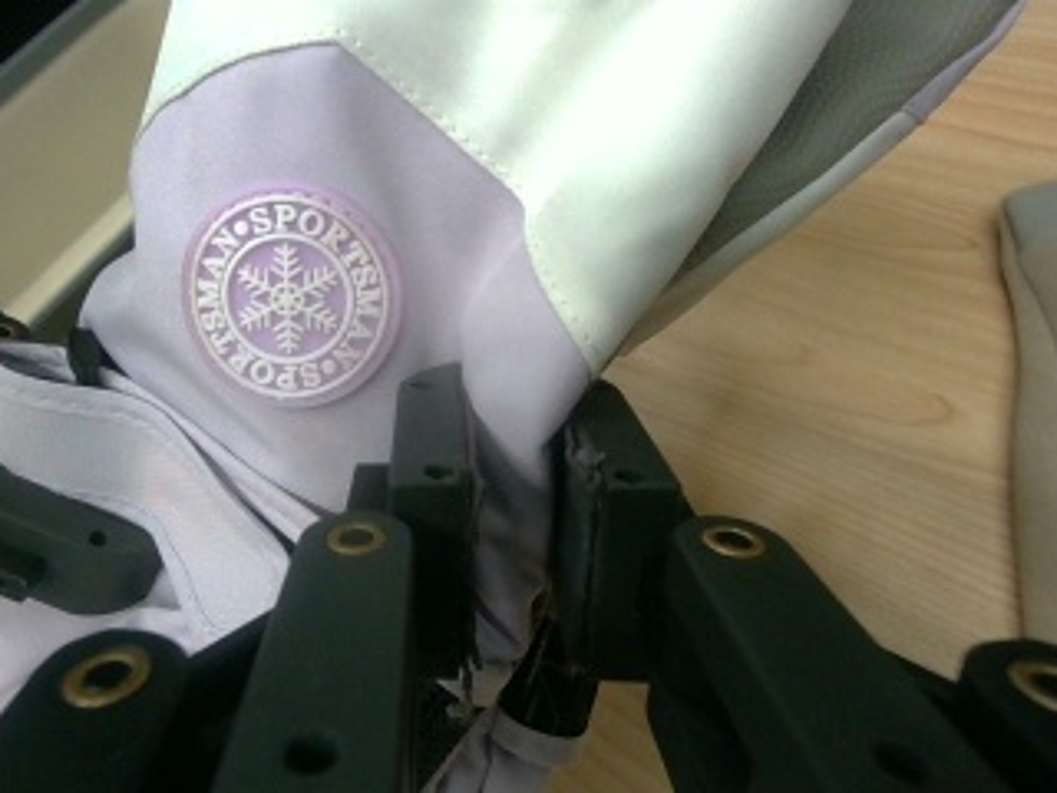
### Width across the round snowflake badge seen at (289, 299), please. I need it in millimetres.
approximately 26 mm

